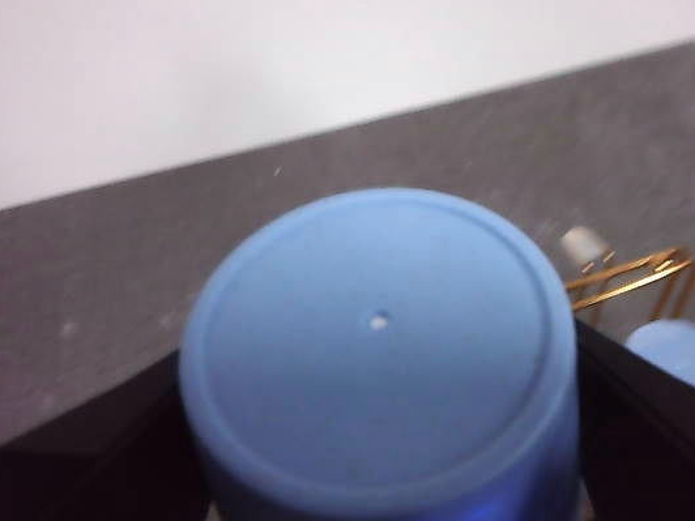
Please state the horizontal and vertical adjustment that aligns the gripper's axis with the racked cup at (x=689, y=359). right 15.3 centimetres, down 11.3 centimetres
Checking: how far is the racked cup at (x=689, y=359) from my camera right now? 31.4 centimetres
